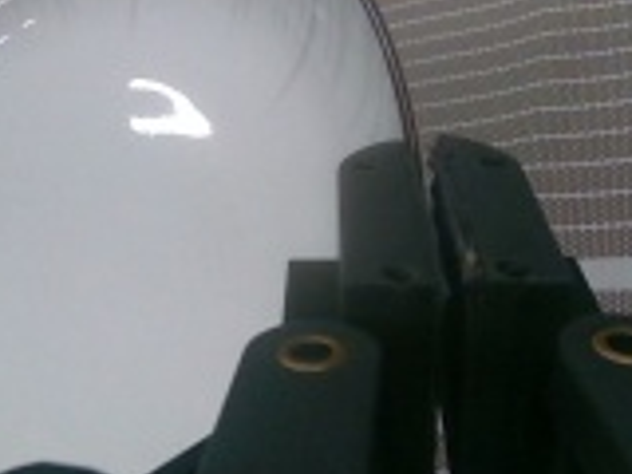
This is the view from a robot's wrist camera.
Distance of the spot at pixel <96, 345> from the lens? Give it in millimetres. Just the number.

187

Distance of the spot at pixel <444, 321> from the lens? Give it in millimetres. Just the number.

84

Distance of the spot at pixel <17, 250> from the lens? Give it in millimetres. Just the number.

200

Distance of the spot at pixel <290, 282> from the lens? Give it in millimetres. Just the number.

88

